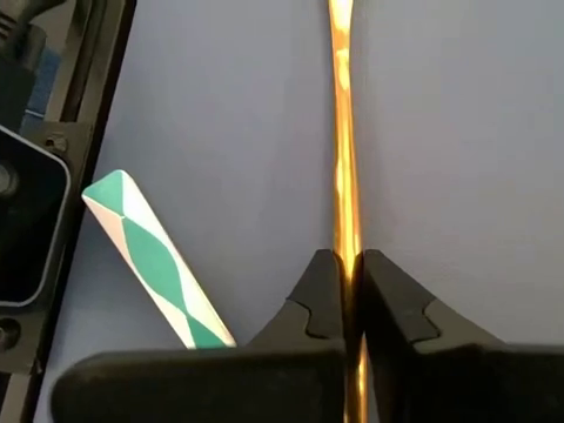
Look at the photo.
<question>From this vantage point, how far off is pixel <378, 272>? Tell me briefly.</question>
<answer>Pixel <378, 272> sits about 8.9 cm away.</answer>
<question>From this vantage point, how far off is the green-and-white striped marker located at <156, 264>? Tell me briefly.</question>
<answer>The green-and-white striped marker located at <156, 264> sits about 11.1 cm away.</answer>
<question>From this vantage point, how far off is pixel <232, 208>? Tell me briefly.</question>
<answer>Pixel <232, 208> sits about 12.5 cm away.</answer>
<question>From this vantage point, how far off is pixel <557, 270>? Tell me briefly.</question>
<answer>Pixel <557, 270> sits about 10.8 cm away.</answer>
